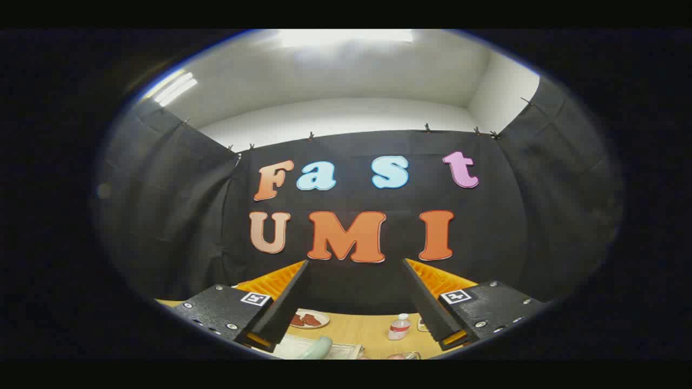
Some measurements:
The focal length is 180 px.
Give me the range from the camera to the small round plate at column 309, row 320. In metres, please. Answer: Roughly 0.461 m.
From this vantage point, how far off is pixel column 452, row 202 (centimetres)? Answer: Roughly 64.5 cm.
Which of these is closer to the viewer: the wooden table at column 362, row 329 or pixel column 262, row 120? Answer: The wooden table at column 362, row 329.
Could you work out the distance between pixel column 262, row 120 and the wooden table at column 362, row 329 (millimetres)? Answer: Roughly 2066 mm.
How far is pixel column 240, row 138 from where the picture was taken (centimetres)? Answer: Roughly 148.3 cm.
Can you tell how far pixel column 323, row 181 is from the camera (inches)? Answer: Roughly 29.8 in.
